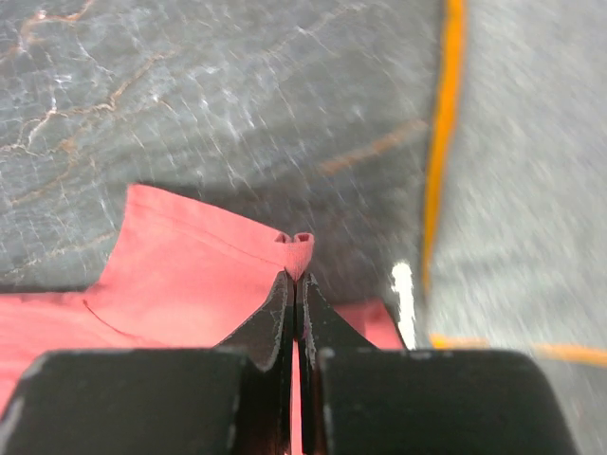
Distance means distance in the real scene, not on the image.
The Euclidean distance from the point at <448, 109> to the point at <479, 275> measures 8.9 cm.
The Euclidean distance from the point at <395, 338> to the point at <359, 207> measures 8.6 cm.
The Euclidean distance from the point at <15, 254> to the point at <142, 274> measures 11.1 cm.
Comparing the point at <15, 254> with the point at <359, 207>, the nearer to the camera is the point at <359, 207>.
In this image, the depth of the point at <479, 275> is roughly 18.6 cm.
